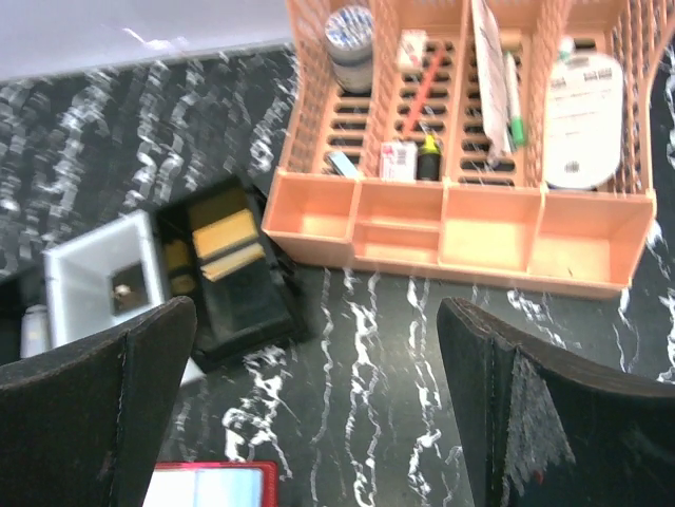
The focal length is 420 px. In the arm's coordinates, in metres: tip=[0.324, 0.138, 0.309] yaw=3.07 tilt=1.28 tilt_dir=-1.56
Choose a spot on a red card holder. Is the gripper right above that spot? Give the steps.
Red card holder: at (268, 467)
Where the gripper would land: (398, 380)
Gap right in the picture ≈ -0.131 m
Gap up in the picture ≈ -0.078 m
Picture right, in the arm's axes = (cos(yaw), sin(yaw)) = (cos(3.07), sin(3.07)) = (-0.997, 0.072)
Picture up, in the arm's axes = (-sin(yaw), cos(yaw)) = (-0.072, -0.997)
Move = gap right × picture right + gap up × picture up = -0.131 × (-0.997, 0.072) + (-0.078) × (-0.072, -0.997) = (0.136, 0.068) m
Target = tip + move = (0.324, 0.138) + (0.136, 0.068) = (0.460, 0.206) m
Length of the move = √(0.136² + 0.068²) = 0.152 m
Lined up (within 0.02 m)? 0.152 ≥ 0.02, so no
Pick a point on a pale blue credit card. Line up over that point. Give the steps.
Pale blue credit card: at (205, 486)
Where the gripper would land: (398, 380)
Gap right in the picture ≈ -0.194 m
Gap up in the picture ≈ -0.095 m
Picture right, in the arm's axes = (cos(yaw), sin(yaw)) = (cos(3.07), sin(3.07)) = (-0.997, 0.072)
Picture up, in the arm's axes = (-sin(yaw), cos(yaw)) = (-0.072, -0.997)
Move = gap right × picture right + gap up × picture up = -0.194 × (-0.997, 0.072) + (-0.095) × (-0.072, -0.997) = (0.200, 0.081) m
Target = tip + move = (0.324, 0.138) + (0.200, 0.081) = (0.524, 0.219) m
Length of the move = √(0.200² + 0.081²) = 0.216 m
Lined up before the move (within 0.02 m)? 0.216 ≥ 0.02, so no
